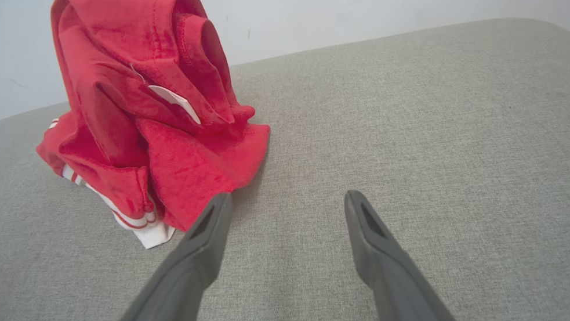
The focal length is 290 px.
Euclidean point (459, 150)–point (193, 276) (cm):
22
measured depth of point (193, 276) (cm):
8
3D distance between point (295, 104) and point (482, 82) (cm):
19
